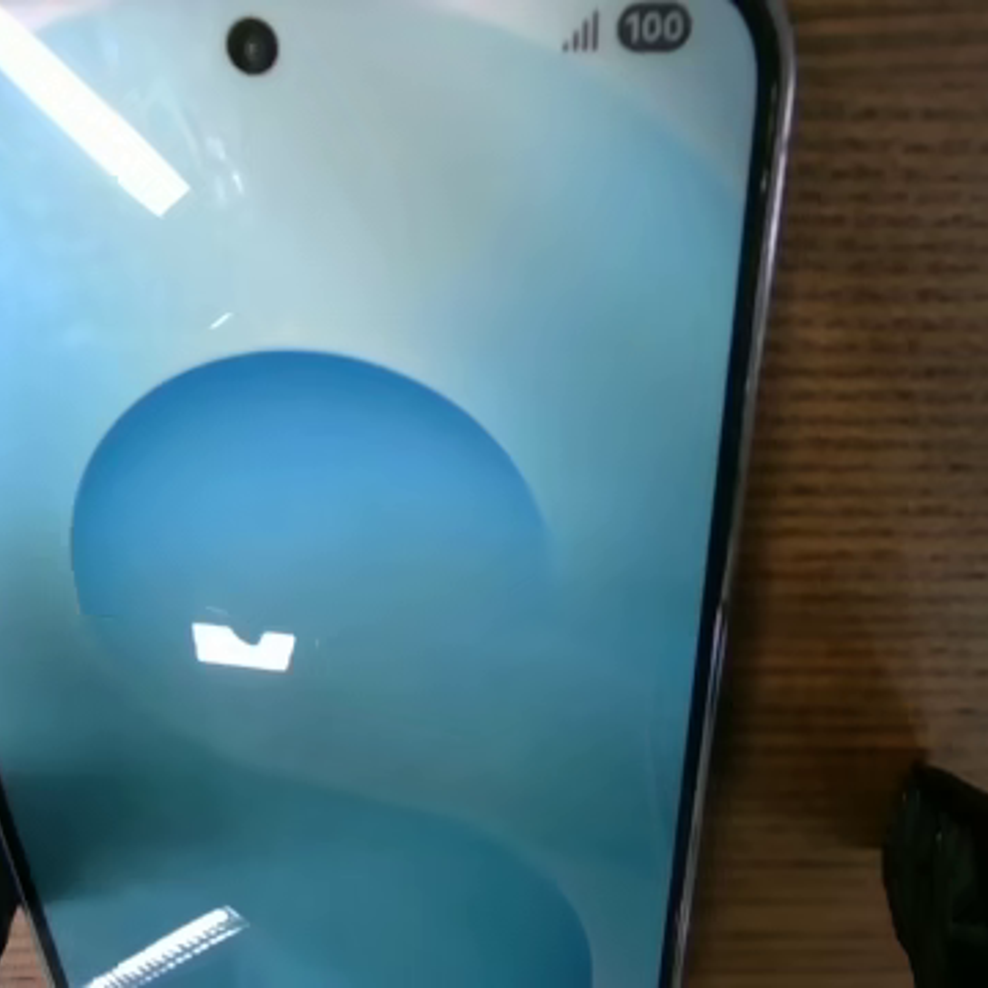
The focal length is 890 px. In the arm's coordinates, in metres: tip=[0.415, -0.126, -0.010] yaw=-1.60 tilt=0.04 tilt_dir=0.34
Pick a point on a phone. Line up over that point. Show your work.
Phone: pixel (289, 270)
Spot straight below the gripper: (462, 810)
Offset right in the image ≈ -0.014 m
Offset up in the image ≈ 0.058 m
Image right, in the arm's axes = (cos(yaw), sin(yaw)) = (cos(-1.60), sin(-1.60)) = (-0.029, -1.000)
Image up, in the arm's axes = (-sin(yaw), cos(yaw)) = (1.000, -0.029)
Move = offset right × image right + offset up × image up = -0.014 × (-0.029, -1.000) + 0.058 × (1.000, -0.029) = (0.058, 0.012) m
Goal = tip + move = (0.415, -0.126) + (0.058, 0.012) = (0.473, -0.114) m
Length of the move = √(0.058² + 0.012²) = 0.059 m
Lined up already (within 0.02 m)? 0.059 ≥ 0.02, so no
